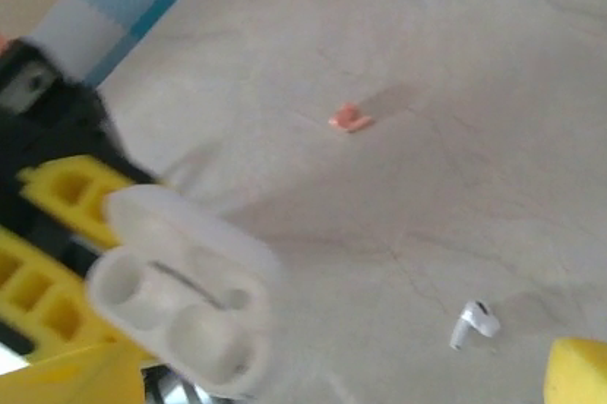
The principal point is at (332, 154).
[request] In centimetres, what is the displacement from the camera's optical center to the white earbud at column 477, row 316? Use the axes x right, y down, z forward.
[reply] 8.4, 9.4, 33.2
